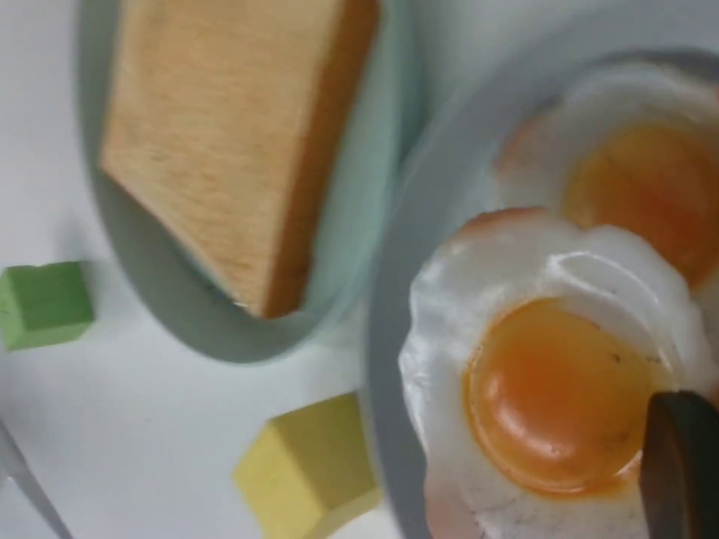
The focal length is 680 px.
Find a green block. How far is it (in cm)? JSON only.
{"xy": [40, 295], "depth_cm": 34.7}
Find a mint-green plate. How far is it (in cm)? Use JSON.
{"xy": [235, 337], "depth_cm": 26.3}
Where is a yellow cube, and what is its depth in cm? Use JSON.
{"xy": [303, 472], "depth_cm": 21.1}
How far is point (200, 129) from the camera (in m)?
0.244
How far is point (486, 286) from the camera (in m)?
0.132
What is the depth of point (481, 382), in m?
0.131
